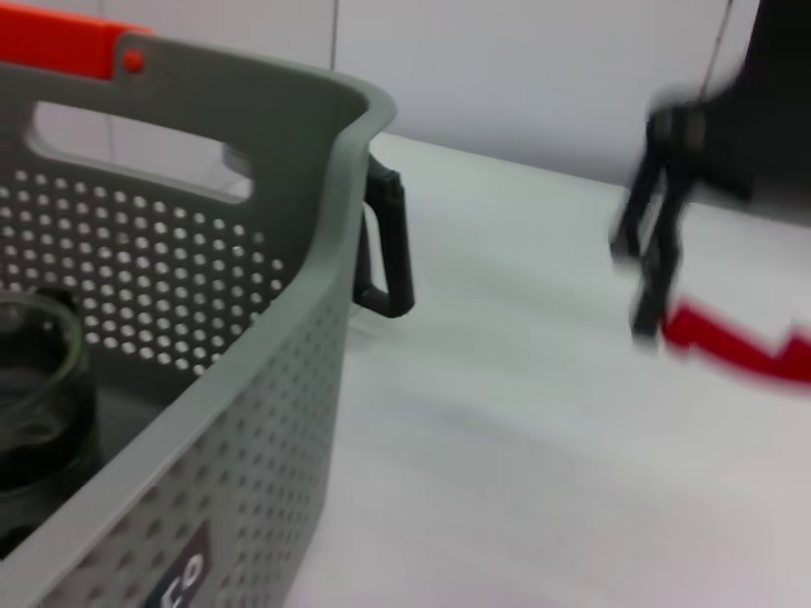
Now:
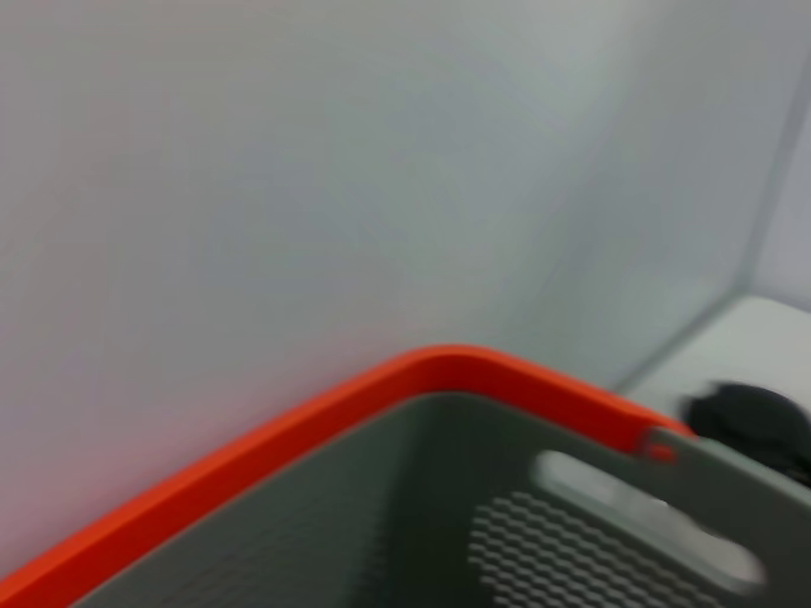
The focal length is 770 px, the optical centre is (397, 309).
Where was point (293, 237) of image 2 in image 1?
out of view
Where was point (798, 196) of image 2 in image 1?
[370, 22]
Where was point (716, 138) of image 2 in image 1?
out of view
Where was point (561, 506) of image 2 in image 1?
[63, 173]
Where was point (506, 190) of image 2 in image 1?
out of view
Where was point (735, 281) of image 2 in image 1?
hidden
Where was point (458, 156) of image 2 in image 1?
out of view
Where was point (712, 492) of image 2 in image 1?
[189, 89]
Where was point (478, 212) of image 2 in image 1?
out of view
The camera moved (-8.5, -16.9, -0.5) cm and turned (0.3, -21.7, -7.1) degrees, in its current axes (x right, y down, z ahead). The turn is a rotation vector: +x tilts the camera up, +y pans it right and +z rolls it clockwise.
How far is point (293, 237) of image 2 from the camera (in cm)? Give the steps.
In image 1: out of view, so can't triangulate
Estimated depth ≈ 33.3 cm
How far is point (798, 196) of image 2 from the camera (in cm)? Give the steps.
In image 1: (370, 22)
Lens distortion: small
Corrected for the turn = (370, 22) rotated by (-0.3, 21.7, 7.1) degrees = (711, 24)
Disparity in y = 24 − 196 = -172 px
Pixels from centre = 24 − 309 = -285 px
Depth = (focal length × move down − pixels from centre × move ahead) ÷ disparity = (770 × (-16.9) − (-285) × (-0.5)) ÷ (-172) = (-13013 − 142.5) ÷ (-172) = -13155.5 ÷ (-172) = 76.5 cm
